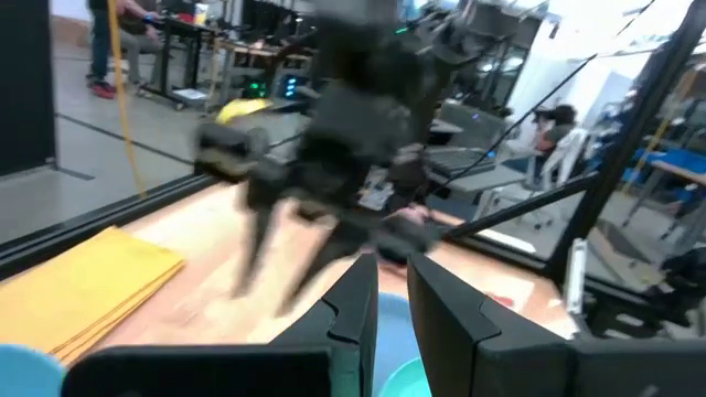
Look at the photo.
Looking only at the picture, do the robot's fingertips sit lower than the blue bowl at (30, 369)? No
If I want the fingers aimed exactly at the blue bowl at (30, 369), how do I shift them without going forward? Left: 8.7 in; down: 4.9 in
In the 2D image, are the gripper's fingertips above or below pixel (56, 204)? Below
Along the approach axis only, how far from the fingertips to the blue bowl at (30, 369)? About 3.2 in
